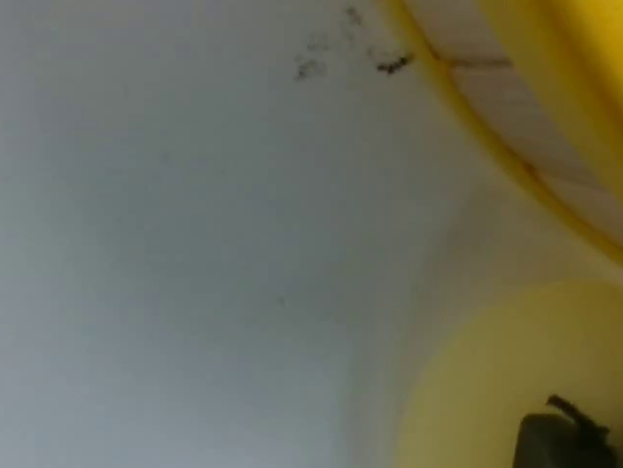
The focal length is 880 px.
How much further away from here is the spot at pixel [382, 349] than the spot at pixel [592, 22]?
about 8cm
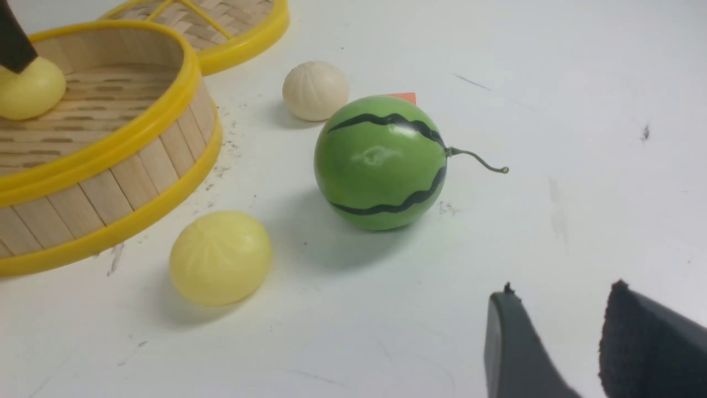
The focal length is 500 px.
How much further away from here is the spot at pixel [119, 205] than the spot at pixel [453, 287]?
about 4cm
